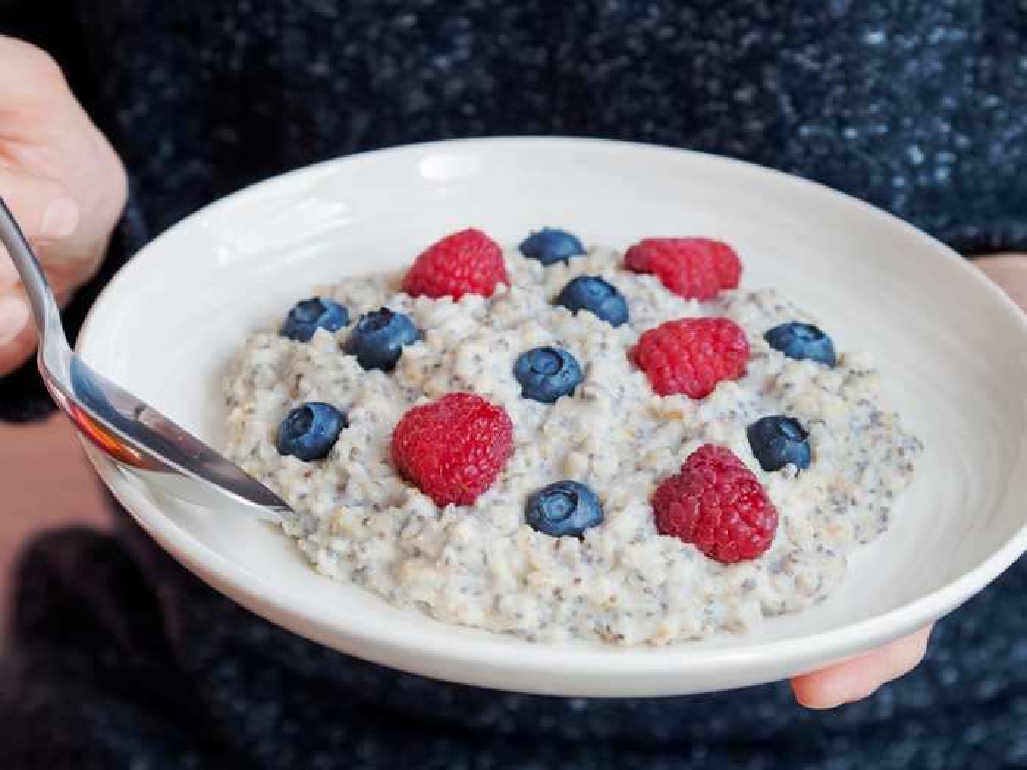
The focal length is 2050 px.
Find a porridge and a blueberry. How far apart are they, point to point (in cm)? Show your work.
Porridge: pixel (571, 442), depth ~ 37.2 cm
Blueberry: pixel (380, 339), depth ~ 39.2 cm
Gap across the image ~ 4.1 cm
Depth gap = 39.2 - 37.2 = 2.0 cm
Straight-line distance = sqrt(gap across the image**2 + depth gap**2) = sqrt(4.1**2 + 2.0**2) = 4.6 cm
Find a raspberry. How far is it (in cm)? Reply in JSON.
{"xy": [452, 448], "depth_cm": 35.5}
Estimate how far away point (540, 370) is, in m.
0.382
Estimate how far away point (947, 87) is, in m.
0.462
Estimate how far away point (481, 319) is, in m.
0.404
